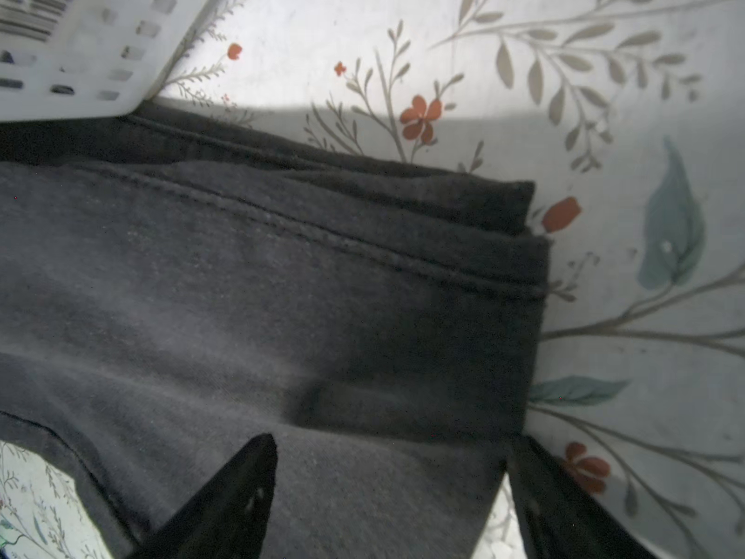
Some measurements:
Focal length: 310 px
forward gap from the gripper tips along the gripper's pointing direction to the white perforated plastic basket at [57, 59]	56 millimeters
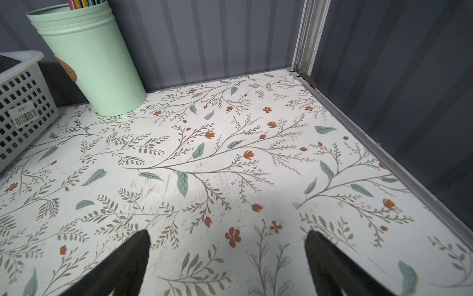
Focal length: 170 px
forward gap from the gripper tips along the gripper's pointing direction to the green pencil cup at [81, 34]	225 millimeters
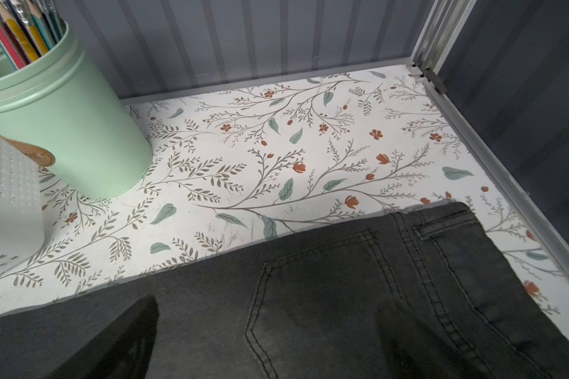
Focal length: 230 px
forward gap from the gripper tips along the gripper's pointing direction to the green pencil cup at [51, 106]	146 millimeters
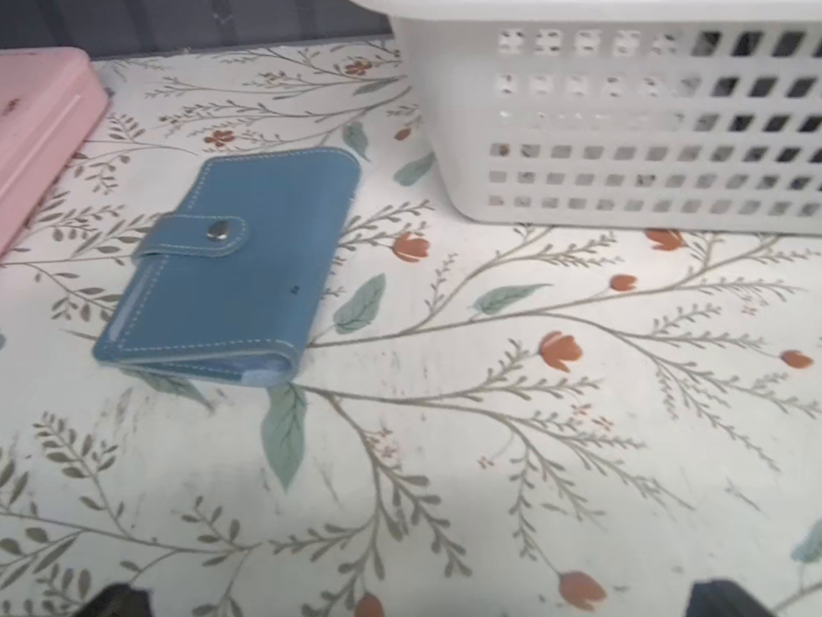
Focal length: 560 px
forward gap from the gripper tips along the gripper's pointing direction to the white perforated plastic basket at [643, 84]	118 millimeters
